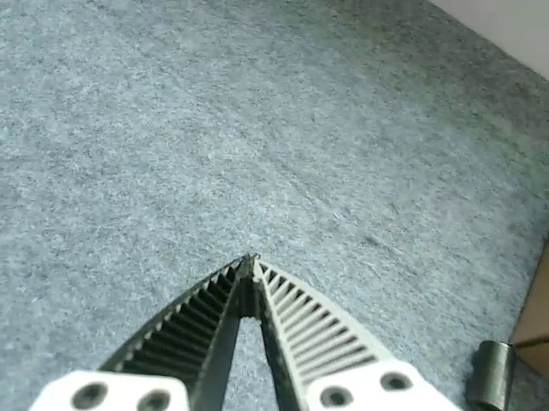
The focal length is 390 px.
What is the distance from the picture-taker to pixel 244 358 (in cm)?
18.6

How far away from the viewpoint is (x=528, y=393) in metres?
0.209

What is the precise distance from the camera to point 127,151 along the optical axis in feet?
0.762

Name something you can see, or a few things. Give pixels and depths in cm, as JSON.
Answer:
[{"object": "sleeve", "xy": [493, 388], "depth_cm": 19.1}]

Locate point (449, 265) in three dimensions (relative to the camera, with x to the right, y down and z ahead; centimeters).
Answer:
(10.9, 3.8, 24.1)

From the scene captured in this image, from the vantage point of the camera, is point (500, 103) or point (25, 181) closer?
point (25, 181)

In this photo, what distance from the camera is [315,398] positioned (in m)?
0.072

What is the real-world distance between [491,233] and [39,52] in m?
0.326

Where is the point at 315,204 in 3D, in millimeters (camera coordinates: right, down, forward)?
(26, 0, 243)

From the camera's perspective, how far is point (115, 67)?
0.869 feet

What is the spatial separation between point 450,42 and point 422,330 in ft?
0.978

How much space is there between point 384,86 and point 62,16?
25.1cm

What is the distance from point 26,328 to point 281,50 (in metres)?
0.258

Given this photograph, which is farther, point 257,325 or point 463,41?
point 463,41

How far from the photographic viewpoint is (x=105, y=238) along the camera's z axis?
20.1 centimetres

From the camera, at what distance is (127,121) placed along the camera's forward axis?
0.244m

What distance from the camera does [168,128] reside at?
0.248 meters
